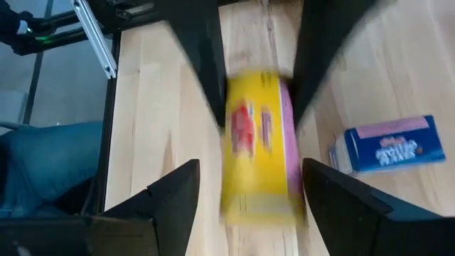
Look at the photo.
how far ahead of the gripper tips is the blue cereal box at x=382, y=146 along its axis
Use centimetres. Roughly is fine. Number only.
8
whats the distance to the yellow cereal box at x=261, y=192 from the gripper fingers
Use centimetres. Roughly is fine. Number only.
2
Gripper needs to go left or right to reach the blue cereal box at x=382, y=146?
right
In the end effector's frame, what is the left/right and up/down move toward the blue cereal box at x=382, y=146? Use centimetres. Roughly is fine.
right 12 and down 3
